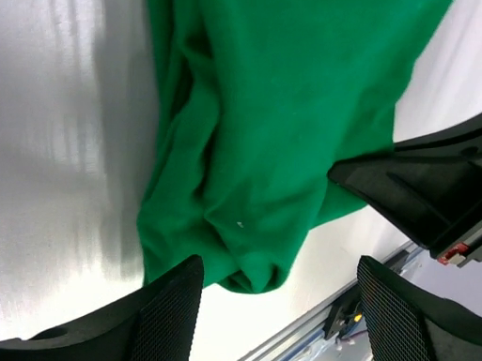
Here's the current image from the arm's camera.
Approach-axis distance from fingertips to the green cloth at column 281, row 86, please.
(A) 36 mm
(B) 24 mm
A
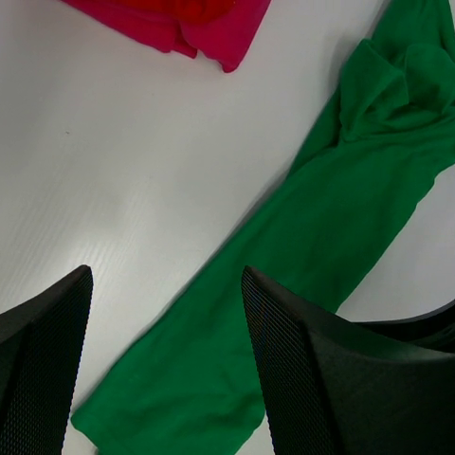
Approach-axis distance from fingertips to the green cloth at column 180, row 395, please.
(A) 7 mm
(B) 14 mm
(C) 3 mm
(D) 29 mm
D
